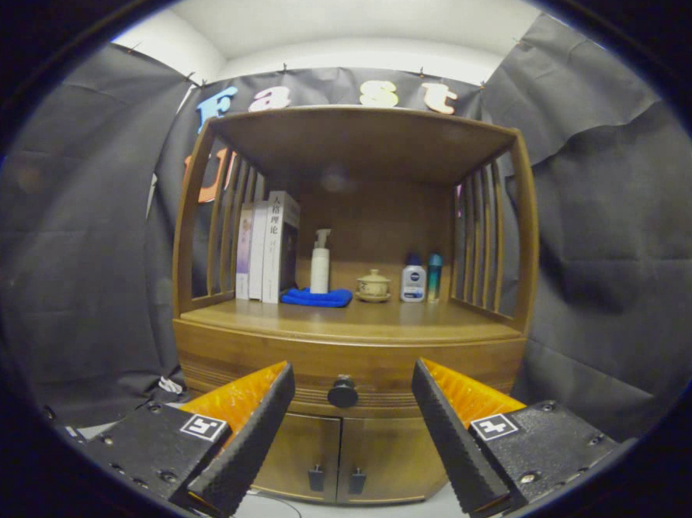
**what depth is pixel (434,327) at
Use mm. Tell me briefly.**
Looks like 358 millimeters.

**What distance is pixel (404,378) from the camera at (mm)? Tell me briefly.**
285 millimeters or so.

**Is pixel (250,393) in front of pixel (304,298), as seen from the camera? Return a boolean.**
True

